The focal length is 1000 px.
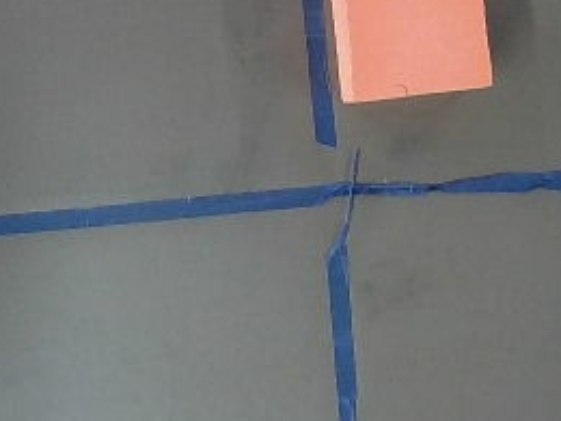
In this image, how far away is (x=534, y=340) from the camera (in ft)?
1.631

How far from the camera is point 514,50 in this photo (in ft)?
1.589

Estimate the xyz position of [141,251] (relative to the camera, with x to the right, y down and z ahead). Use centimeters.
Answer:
(-6.8, 2.0, 49.5)

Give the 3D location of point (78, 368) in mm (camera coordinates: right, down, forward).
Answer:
(-100, 78, 501)

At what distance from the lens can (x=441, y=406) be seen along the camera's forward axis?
0.501 meters

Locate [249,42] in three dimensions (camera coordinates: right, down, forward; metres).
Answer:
(-0.015, -0.081, 0.485)

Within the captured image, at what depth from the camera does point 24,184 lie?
0.493 meters

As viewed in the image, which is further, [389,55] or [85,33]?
[85,33]

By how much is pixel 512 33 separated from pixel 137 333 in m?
0.236

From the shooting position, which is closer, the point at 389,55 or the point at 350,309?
the point at 389,55

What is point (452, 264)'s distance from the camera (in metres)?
0.494

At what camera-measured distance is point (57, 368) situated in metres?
0.501

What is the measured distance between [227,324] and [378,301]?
76mm

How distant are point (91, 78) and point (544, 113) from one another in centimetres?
22.1

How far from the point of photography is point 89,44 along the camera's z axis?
0.486m

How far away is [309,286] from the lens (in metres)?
0.496

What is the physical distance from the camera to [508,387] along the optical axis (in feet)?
1.639

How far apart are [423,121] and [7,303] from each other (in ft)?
0.734

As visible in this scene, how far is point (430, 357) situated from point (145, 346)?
5.59 inches

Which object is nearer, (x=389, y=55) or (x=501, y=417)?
(x=389, y=55)

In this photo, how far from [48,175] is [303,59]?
0.137m
